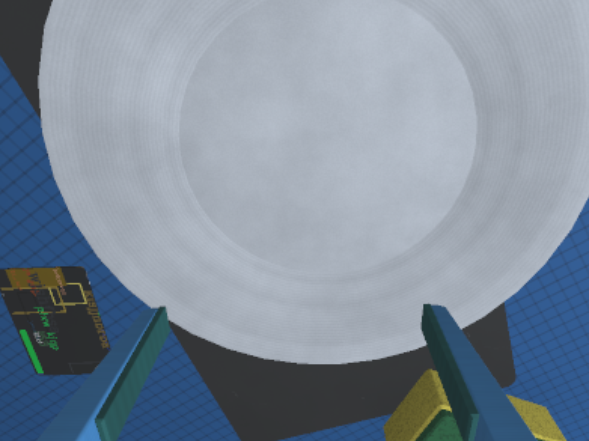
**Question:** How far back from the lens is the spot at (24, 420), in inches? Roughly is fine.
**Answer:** Roughly 12 in from the viewpoint.

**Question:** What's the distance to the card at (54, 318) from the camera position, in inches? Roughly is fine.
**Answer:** 10 in, roughly.

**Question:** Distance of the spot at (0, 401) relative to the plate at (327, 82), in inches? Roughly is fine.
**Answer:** About 12 in apart.

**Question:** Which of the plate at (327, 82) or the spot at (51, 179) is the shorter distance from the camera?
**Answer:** The plate at (327, 82) is in front.

